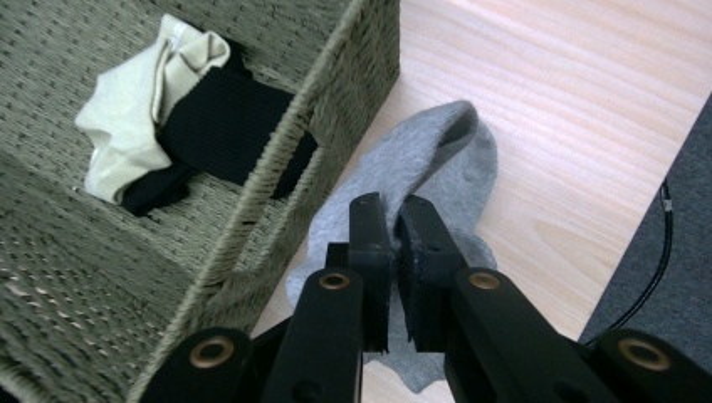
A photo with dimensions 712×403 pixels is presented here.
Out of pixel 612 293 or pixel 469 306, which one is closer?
pixel 469 306

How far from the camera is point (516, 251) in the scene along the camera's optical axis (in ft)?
0.806

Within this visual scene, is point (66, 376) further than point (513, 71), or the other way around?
point (513, 71)

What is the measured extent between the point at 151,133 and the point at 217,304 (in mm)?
138

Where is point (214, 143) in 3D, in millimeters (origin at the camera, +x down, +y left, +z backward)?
(-40, 96, -249)

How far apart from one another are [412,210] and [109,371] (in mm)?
197

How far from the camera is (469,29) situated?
26.2cm

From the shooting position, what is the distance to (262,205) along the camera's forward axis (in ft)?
0.536

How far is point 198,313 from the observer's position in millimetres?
161

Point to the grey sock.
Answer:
(418, 172)

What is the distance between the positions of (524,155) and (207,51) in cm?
23.3

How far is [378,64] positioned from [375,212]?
142 mm

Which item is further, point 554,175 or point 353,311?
point 554,175

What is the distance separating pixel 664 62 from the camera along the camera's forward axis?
24.3cm

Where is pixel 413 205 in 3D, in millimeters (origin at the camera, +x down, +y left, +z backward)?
(1, -18, -112)

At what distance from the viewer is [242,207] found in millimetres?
151

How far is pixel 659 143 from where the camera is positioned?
0.785 ft

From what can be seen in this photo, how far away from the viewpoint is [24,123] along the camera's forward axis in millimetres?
307
